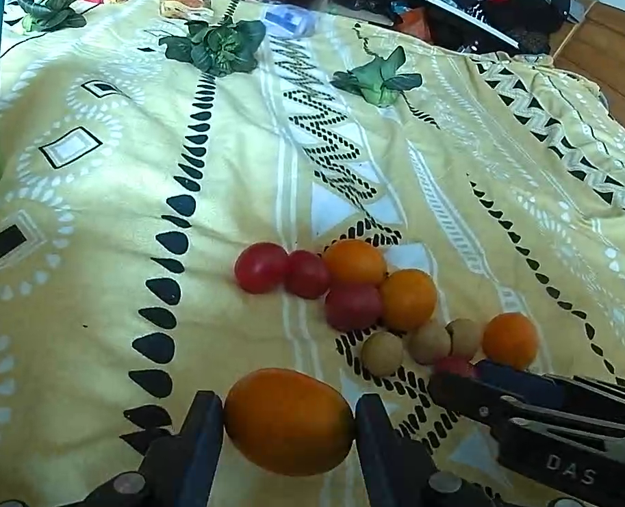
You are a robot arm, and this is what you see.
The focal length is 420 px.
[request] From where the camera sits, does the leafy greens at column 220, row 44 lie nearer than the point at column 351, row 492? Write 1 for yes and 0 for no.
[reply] 0
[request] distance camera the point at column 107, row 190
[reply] 8.9 inches
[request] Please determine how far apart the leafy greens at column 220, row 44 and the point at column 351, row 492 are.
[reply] 18.5 inches
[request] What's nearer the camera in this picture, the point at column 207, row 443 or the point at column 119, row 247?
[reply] The point at column 207, row 443
